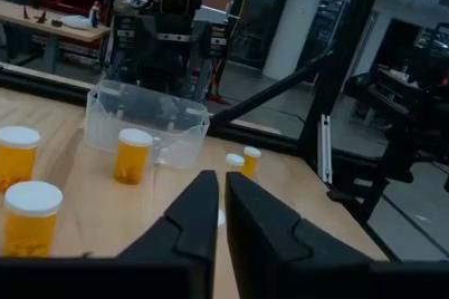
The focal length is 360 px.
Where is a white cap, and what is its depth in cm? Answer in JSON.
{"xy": [31, 198], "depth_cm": 29.2}
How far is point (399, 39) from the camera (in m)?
4.719
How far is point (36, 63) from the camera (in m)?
3.430
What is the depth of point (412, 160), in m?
0.820
